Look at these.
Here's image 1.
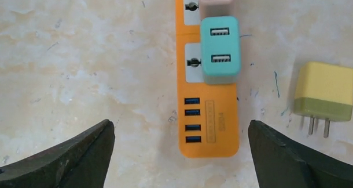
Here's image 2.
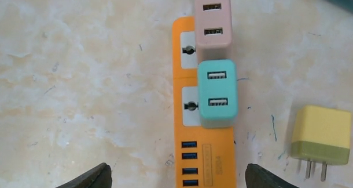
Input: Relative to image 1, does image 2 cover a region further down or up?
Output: Up.
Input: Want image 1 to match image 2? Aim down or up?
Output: Up.
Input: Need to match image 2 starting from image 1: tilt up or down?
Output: Up.
